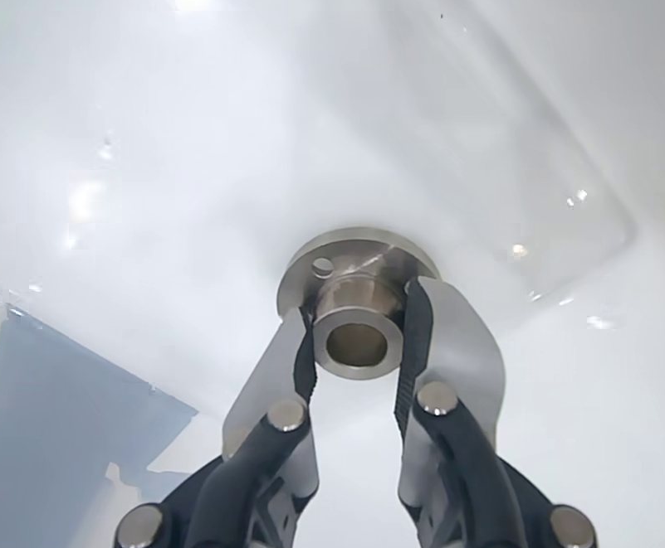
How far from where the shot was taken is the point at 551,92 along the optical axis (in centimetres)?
10.7

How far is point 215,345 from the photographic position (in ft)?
0.57

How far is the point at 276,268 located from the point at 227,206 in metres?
0.03

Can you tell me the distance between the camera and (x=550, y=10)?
0.10 meters

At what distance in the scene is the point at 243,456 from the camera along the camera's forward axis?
0.08m

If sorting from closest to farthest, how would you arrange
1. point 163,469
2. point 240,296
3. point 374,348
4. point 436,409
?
point 436,409
point 374,348
point 240,296
point 163,469

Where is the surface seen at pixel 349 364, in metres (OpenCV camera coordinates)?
(0.005, 0.033, 0.139)

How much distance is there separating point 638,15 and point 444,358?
10.5cm

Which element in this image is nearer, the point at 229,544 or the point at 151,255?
the point at 229,544

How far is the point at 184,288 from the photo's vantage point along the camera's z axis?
0.522 ft

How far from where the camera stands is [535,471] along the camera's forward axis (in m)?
0.19

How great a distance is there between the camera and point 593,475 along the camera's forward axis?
0.600 feet

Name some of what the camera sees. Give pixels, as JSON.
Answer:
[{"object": "flanged metal bushing", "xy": [354, 298]}, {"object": "clear plastic bin", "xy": [569, 207]}]

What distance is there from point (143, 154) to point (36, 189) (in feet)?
0.14

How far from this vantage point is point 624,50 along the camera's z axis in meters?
0.10

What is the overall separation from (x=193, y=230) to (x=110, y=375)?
0.299 ft

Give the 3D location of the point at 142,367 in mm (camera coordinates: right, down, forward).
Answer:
(-85, 43, 183)
